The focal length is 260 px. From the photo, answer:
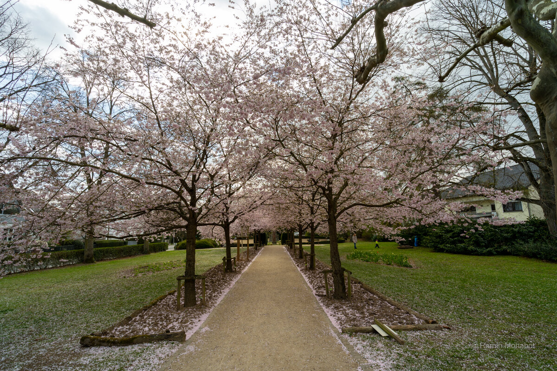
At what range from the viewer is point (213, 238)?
20.3 m

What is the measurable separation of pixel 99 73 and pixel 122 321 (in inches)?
223

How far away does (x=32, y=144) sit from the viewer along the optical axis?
16.9 feet

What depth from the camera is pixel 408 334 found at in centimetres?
435

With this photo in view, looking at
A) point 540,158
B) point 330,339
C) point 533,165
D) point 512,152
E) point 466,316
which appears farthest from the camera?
point 533,165

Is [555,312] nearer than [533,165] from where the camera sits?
Yes

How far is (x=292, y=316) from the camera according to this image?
5.64m

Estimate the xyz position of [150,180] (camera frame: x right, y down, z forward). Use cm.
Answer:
(-303, -11, 609)

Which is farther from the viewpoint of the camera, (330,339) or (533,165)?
(533,165)

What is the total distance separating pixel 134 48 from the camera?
621cm

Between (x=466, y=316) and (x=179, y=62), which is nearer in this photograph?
(x=466, y=316)

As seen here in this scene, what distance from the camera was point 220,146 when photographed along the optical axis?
24.0ft

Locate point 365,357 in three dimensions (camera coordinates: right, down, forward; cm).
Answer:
(124, 244, 365)

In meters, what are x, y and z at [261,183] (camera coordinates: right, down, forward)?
(-0.64, -0.07, 9.52)

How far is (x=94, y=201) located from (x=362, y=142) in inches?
265

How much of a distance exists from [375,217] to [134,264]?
15578mm

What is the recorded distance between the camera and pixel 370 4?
550cm

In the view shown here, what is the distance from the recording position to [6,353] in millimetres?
4383

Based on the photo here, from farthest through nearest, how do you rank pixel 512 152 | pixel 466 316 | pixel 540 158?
pixel 540 158
pixel 512 152
pixel 466 316

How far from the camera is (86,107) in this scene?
227 inches

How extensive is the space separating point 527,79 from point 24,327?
1258 centimetres

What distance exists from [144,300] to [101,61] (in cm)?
650

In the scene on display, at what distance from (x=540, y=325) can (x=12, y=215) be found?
10210mm
